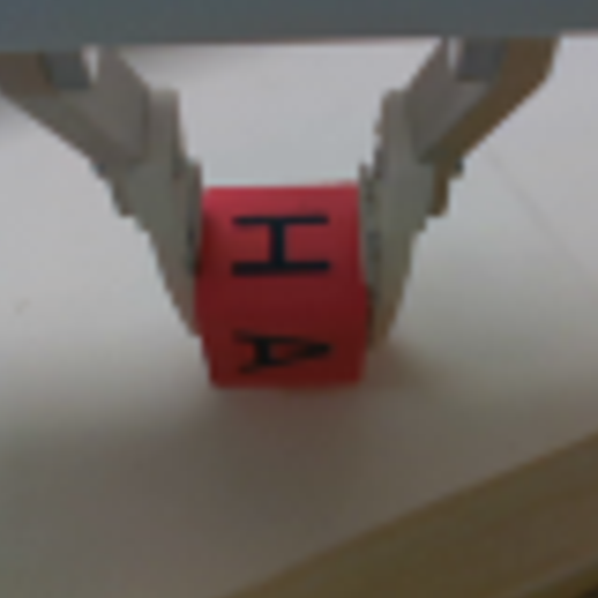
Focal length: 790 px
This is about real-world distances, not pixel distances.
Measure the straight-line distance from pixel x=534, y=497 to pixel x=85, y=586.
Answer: 10.9 cm.
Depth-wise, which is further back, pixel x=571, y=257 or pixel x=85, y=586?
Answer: Pixel x=571, y=257.
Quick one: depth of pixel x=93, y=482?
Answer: 18.6 cm.
